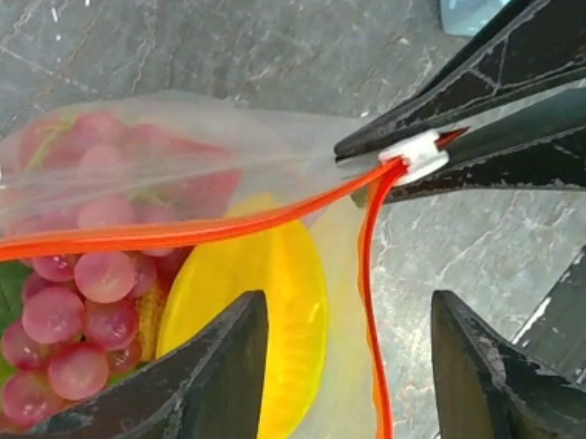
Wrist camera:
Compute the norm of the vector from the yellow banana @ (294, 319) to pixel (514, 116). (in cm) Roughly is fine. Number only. 12
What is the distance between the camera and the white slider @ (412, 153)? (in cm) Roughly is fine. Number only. 14
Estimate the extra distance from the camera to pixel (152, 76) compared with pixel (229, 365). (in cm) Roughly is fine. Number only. 26
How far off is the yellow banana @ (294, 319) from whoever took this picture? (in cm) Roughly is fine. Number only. 22
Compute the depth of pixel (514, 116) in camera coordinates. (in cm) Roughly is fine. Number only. 14
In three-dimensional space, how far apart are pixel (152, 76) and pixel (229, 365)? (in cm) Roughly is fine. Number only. 29
